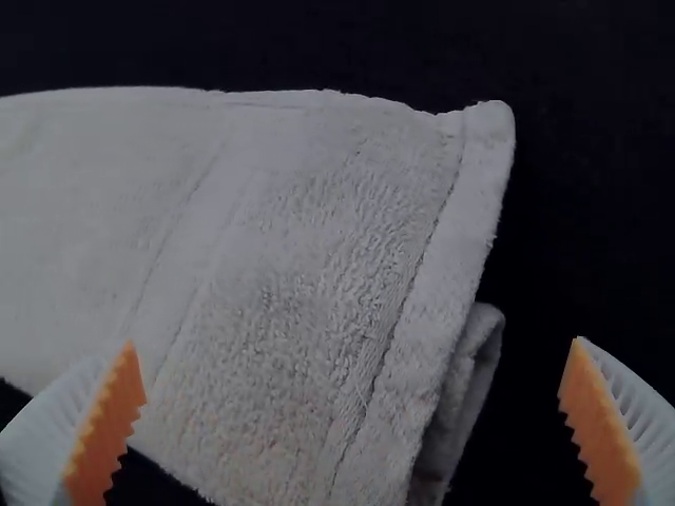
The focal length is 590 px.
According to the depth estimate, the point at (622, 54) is 15.3 cm from the camera.
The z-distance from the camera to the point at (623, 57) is 15.3 cm.
